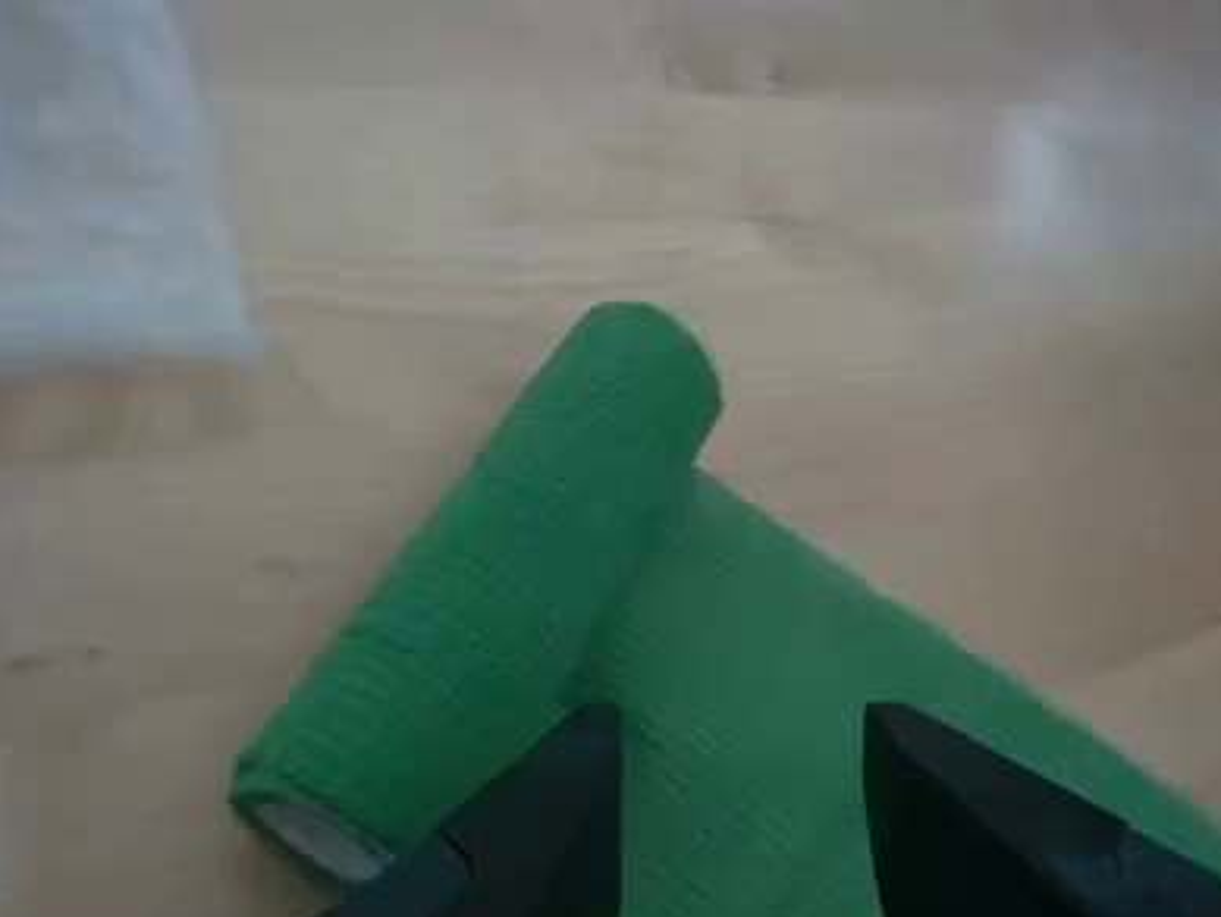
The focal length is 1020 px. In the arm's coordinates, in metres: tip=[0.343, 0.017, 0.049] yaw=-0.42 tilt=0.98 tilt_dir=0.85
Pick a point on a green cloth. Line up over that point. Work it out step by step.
Green cloth: at (594, 579)
Where the gripper would land: (565, 886)
Offset right in the image ≈ -0.004 m
Offset up in the image ≈ 0.042 m
Image right, in the arm's axes = (cos(yaw), sin(yaw)) = (cos(-0.42), sin(-0.42)) = (0.913, -0.408)
Image up, in the arm's axes = (-sin(yaw), cos(yaw)) = (0.408, 0.913)
Move = offset right · image right + offset up · image up = -0.004 · (0.913, -0.408) + 0.042 · (0.408, 0.913) = (0.013, 0.040) m
New position = tip + move = (0.343, 0.017) + (0.013, 0.040) = (0.356, 0.057) m
Length of the move = √(0.013² + 0.040²) = 0.042 m
Lined up to begin with (within 0.02 m)? 0.042 ≥ 0.02, so no
